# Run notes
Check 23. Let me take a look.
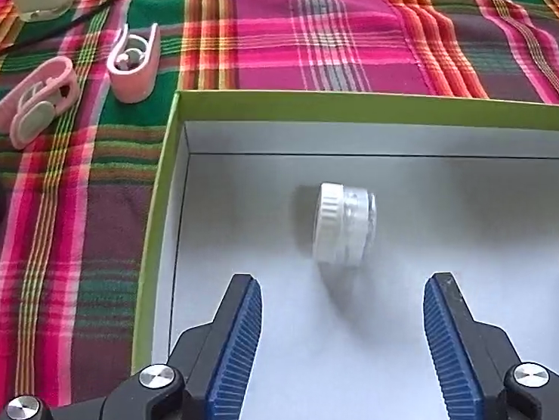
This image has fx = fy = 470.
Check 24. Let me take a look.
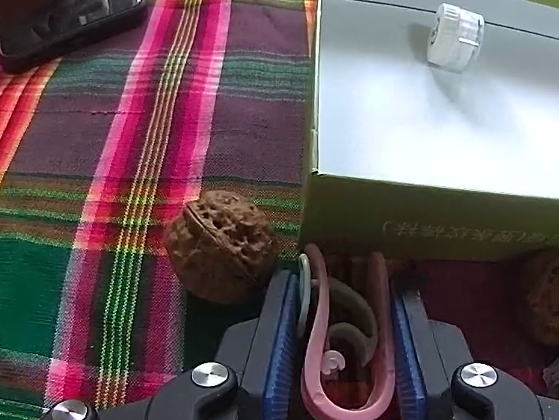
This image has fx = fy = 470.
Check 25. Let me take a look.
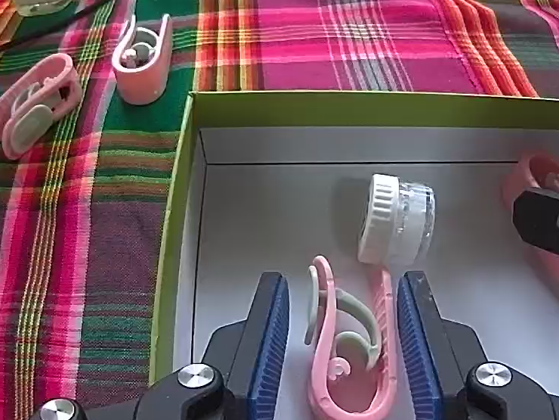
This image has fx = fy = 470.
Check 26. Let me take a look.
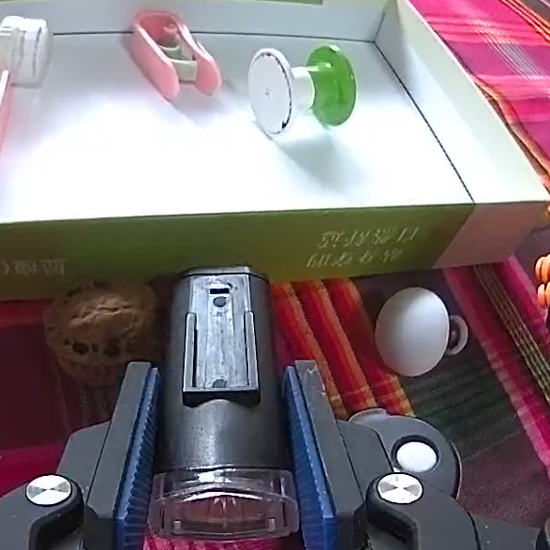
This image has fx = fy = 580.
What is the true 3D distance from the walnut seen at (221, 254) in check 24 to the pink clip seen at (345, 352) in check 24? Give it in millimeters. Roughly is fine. Roughly 43 mm.
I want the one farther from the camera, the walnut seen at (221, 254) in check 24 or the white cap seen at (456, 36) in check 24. That's the white cap.
